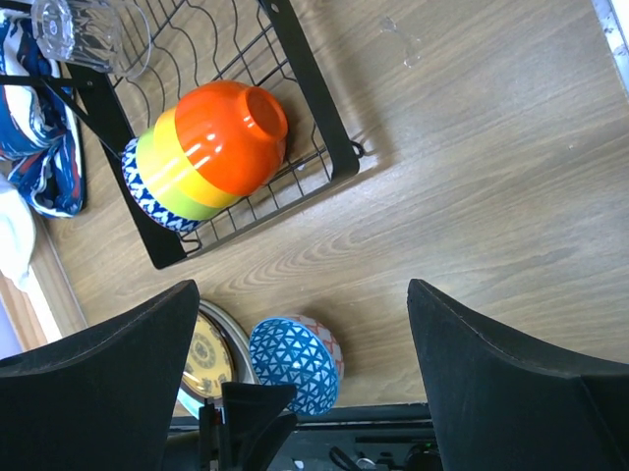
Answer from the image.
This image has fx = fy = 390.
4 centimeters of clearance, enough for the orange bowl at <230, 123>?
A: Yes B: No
B
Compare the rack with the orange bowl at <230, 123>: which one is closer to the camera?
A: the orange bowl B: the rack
A
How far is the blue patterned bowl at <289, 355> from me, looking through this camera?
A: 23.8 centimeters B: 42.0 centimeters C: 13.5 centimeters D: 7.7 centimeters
B
